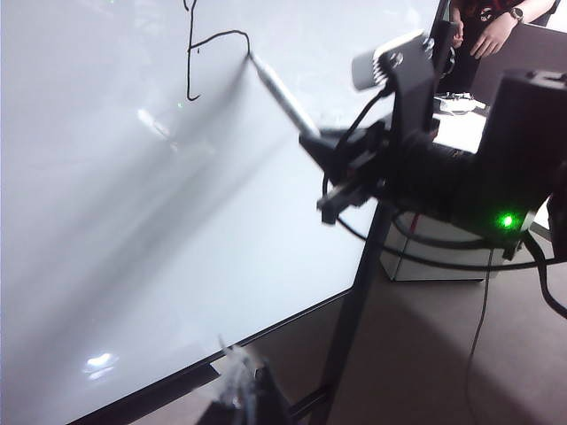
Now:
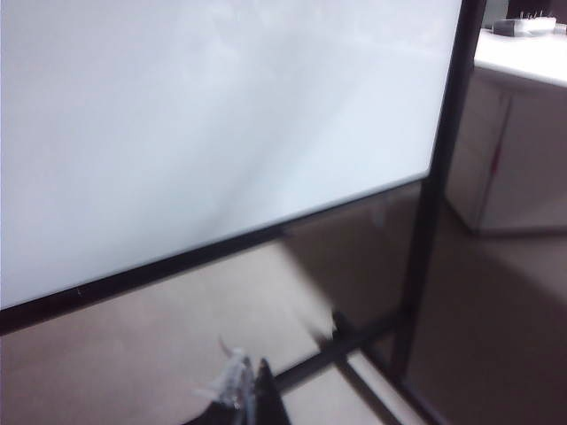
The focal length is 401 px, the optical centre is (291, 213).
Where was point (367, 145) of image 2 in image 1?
[297, 280]
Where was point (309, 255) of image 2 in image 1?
hidden
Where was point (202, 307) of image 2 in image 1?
hidden
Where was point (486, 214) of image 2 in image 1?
[403, 265]
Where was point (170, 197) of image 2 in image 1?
[96, 365]
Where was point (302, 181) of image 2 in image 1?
[233, 321]
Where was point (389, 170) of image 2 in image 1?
[317, 294]
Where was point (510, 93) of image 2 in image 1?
hidden
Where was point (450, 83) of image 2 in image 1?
[375, 222]
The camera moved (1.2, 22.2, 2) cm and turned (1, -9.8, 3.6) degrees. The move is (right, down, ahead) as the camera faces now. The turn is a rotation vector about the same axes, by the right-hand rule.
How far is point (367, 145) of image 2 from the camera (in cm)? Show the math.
Match in image 1: (297, 280)
Lens distortion: small
With the camera's turn undone = (297, 280) rotated by (-1, 9.8, -3.6) degrees = (371, 286)
Shift in y = 286 - 145 = 141 px
Pixels from centre = 286 - 213 = 73 px
Depth = (focal length * move down - pixels from centre * move ahead) / shift = (401 * 22.2 - 73 * 2) / 141 = (8902.2 - 146) / 141 = 8756.2 / 141 = 62.1 cm
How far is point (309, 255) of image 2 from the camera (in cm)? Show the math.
Match in image 1: hidden, so can't triangulate
Depth by eye ≈ 168.0 cm
